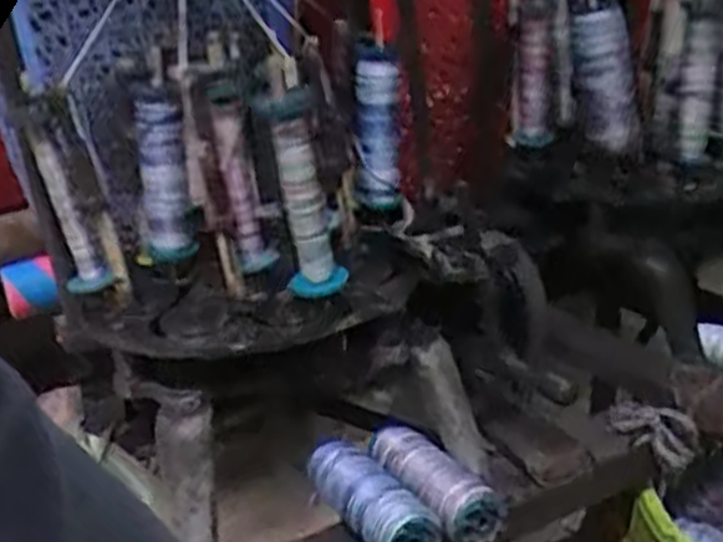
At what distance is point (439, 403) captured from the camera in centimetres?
79.0

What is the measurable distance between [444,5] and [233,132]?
36.0 centimetres

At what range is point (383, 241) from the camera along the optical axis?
81.5 centimetres

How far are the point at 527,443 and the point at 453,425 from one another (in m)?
0.10

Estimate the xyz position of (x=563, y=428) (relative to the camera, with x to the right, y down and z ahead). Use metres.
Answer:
(0.195, 0.153, 0.888)

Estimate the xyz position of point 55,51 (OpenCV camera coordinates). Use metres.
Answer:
(-0.300, -0.215, 0.895)

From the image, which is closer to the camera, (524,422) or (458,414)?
(458,414)

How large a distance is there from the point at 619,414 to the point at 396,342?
0.873 feet

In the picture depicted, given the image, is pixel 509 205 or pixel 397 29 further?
pixel 509 205

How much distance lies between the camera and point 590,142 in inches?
38.21

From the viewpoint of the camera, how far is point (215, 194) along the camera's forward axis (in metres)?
0.73

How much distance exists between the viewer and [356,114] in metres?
0.82

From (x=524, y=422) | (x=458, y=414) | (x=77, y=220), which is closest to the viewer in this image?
(x=77, y=220)

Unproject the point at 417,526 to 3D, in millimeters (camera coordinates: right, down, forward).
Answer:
(43, 199, 711)

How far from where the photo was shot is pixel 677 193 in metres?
1.01

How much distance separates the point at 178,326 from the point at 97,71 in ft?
1.06

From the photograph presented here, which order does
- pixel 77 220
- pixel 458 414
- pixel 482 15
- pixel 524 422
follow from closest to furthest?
pixel 77 220 → pixel 458 414 → pixel 524 422 → pixel 482 15

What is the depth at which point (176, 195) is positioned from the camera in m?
0.77

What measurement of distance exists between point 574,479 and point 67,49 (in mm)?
625

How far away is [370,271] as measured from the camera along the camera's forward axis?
0.80 m

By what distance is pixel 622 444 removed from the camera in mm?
832

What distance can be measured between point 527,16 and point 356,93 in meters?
0.24
